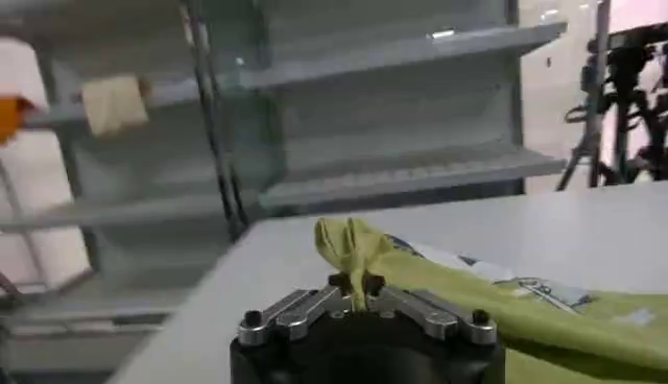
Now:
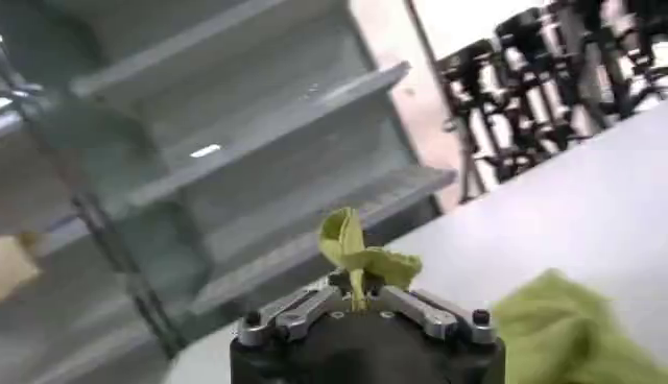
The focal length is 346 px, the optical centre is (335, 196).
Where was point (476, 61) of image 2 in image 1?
[649, 49]
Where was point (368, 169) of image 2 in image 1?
[465, 133]
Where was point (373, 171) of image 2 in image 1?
[468, 136]
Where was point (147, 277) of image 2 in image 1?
[235, 158]
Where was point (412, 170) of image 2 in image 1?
[512, 149]
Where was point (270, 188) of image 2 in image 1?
[361, 118]
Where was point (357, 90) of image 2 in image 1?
[496, 40]
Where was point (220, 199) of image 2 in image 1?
[311, 112]
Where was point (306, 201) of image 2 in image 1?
[390, 143]
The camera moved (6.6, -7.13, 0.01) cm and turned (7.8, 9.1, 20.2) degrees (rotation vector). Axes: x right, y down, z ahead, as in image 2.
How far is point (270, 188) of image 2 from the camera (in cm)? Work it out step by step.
Match in image 1: (361, 118)
Lens distortion: small
Corrected for the turn = (361, 118) rotated by (-7.8, -9.1, -20.2) degrees = (287, 171)
Disparity in x = 287 - 270 = 17 px
Pixels from centre = 287 - 335 = -48 px
Depth = (focal length × move right - pixels from centre × move ahead) / disparity = (346 × 6.6 - (-48) × 0.01) / 17 = (2283.6 - (-0.48)) / 17 = 2284.08 / 17 = 134.4 cm
